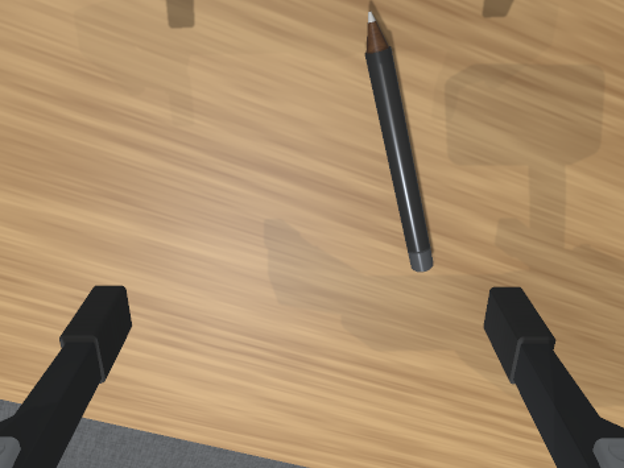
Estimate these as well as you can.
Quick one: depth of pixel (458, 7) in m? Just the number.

0.215

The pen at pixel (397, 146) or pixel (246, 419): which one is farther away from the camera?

pixel (246, 419)

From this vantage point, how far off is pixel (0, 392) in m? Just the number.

0.286

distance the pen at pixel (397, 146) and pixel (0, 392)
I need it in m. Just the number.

0.242

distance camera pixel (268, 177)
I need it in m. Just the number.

0.242

